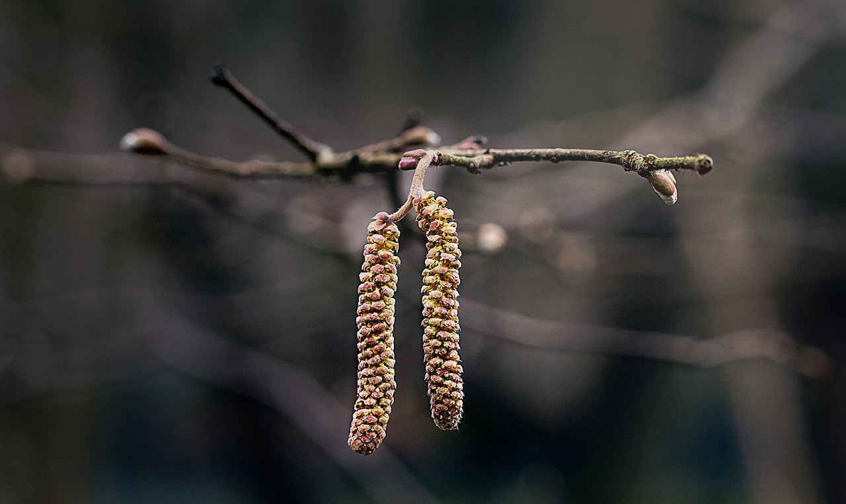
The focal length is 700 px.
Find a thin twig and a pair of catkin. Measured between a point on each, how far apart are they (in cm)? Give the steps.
Thin twig: pixel (392, 157), depth ≈ 14.8 cm
Pair of catkin: pixel (431, 323), depth ≈ 11.2 cm
Offset across the image ≈ 3.2 cm
Depth offset = 14.8 - 11.2 = 3.6 cm
Total distance = √(offset across the image² + depth offset²) = √(3.2² + 3.6²) = 4.8 cm
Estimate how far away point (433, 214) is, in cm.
11.3
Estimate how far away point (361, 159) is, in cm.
15.5
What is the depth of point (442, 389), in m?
0.110
